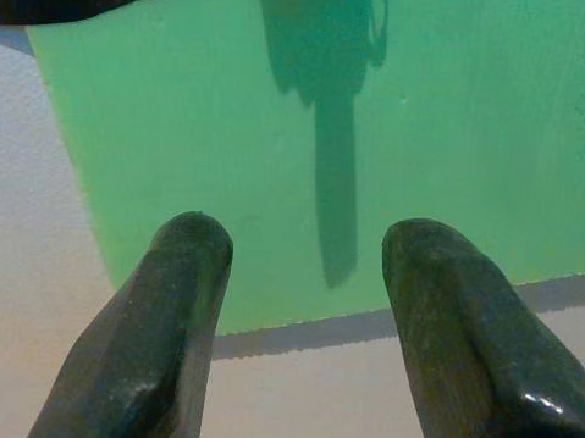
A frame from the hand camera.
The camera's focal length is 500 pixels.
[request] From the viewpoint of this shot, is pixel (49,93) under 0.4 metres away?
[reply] yes
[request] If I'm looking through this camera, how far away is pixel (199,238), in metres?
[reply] 0.087
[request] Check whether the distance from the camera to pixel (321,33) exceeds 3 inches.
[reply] yes
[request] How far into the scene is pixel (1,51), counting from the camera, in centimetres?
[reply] 15.4
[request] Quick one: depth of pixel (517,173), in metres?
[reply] 0.222
